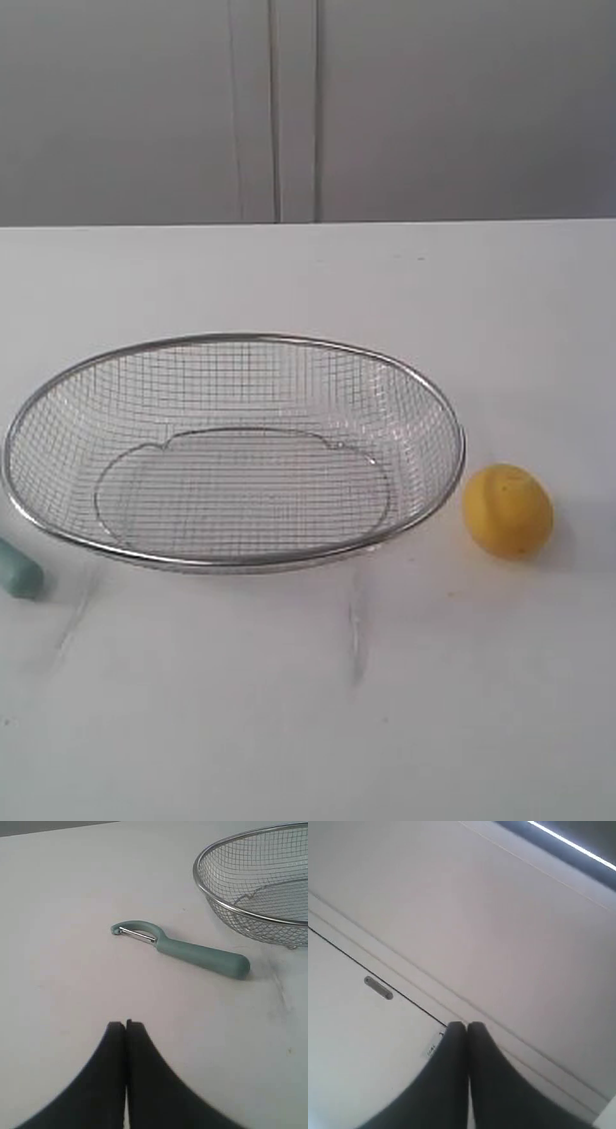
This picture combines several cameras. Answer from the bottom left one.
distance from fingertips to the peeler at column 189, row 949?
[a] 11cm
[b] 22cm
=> [b] 22cm
